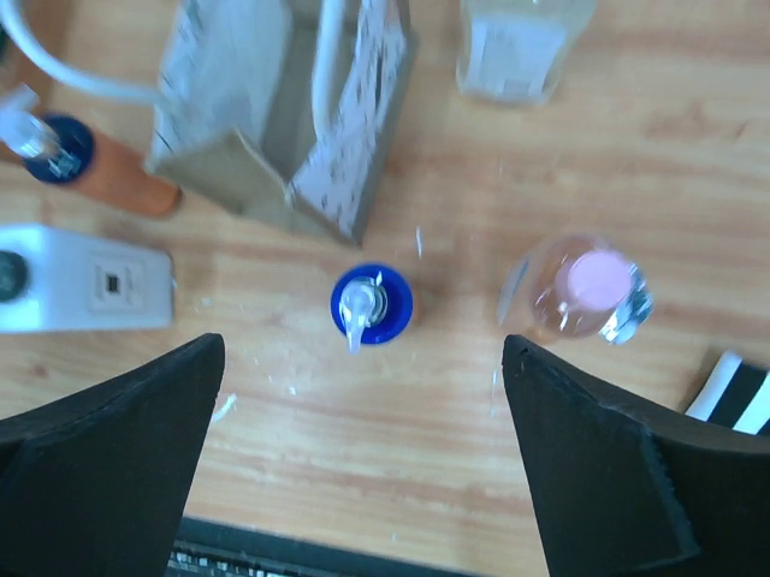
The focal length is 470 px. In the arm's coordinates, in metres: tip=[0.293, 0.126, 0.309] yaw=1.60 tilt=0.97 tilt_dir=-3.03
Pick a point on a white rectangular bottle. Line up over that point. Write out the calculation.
White rectangular bottle: at (65, 281)
Spot straight below the gripper: (413, 337)
Error right in the image ≈ -0.239 m
Error up in the image ≈ 0.040 m
Image right, in the arm's axes = (cos(yaw), sin(yaw)) = (cos(1.60), sin(1.60)) = (-0.029, 1.000)
Image up, in the arm's axes = (-sin(yaw), cos(yaw)) = (-1.000, -0.029)
Move = error right * image right + error up * image up = -0.239 * (-0.029, 1.000) + 0.040 * (-1.000, -0.029) = (-0.033, -0.240) m
New position = tip + move = (0.293, 0.126) + (-0.033, -0.240) = (0.260, -0.114) m
Distance to move = sqrt((-0.033)^2 + (-0.240)^2) = 0.242 m
Already lined up (within 0.02 m)? 0.242 >= 0.02, so no
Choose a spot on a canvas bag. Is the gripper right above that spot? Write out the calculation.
Canvas bag: at (242, 144)
Spot straight below the gripper: (413, 337)
Error right in the image ≈ -0.104 m
Error up in the image ≈ 0.130 m
Image right, in the arm's axes = (cos(yaw), sin(yaw)) = (cos(1.60), sin(1.60)) = (-0.029, 1.000)
Image up, in the arm's axes = (-sin(yaw), cos(yaw)) = (-1.000, -0.029)
Move = error right * image right + error up * image up = -0.104 * (-0.029, 1.000) + 0.130 * (-1.000, -0.029) = (-0.127, -0.108) m
New position = tip + move = (0.293, 0.126) + (-0.127, -0.108) = (0.166, 0.018) m
Distance to move = sqrt((-0.127)^2 + (-0.108)^2) = 0.167 m
Lined up (within 0.02 m)? 0.167 >= 0.02, so no
